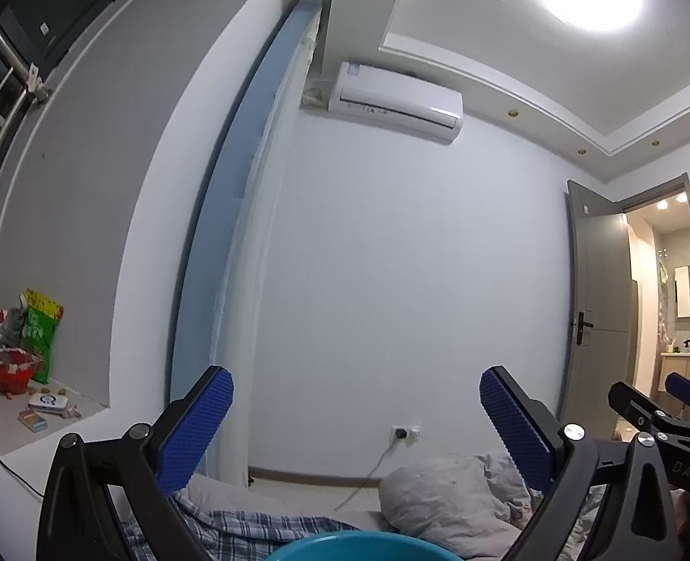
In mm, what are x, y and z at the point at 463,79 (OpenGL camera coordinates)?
(736, 1283, -1465)

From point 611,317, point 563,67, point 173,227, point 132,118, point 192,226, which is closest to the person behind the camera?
point 132,118

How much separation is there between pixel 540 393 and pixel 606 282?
99.9cm

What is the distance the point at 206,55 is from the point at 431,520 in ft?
4.113

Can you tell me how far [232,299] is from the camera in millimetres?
857

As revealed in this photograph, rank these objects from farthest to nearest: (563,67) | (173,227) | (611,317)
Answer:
(611,317) > (563,67) > (173,227)

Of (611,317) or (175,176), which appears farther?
(611,317)

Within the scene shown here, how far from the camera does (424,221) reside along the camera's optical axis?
5.209 ft

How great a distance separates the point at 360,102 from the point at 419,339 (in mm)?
1367

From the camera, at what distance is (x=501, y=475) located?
52.2 centimetres

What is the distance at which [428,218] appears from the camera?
159.3cm

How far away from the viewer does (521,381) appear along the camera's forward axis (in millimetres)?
1547

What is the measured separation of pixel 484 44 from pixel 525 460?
2.156 m

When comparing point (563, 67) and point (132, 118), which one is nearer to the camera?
point (132, 118)

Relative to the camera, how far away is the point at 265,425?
1350 millimetres

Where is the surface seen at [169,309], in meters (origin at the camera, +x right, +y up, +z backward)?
(-0.541, -0.089, -0.801)

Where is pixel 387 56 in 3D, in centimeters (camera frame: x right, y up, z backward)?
(24.1, 135.1, -141.5)

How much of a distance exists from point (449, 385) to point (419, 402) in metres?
0.194

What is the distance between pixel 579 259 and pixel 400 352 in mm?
1453

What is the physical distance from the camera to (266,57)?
97.8 centimetres

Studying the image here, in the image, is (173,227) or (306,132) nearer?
(173,227)

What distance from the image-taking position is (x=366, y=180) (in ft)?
5.170

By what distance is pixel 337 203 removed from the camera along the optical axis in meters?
1.539
